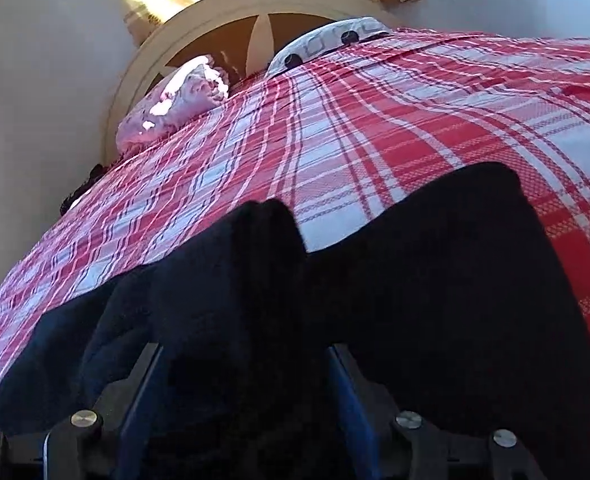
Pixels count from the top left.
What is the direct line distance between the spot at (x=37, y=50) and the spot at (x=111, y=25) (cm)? 56.6 cm
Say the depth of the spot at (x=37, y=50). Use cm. 150.9 cm
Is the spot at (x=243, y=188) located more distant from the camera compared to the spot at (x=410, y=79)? no
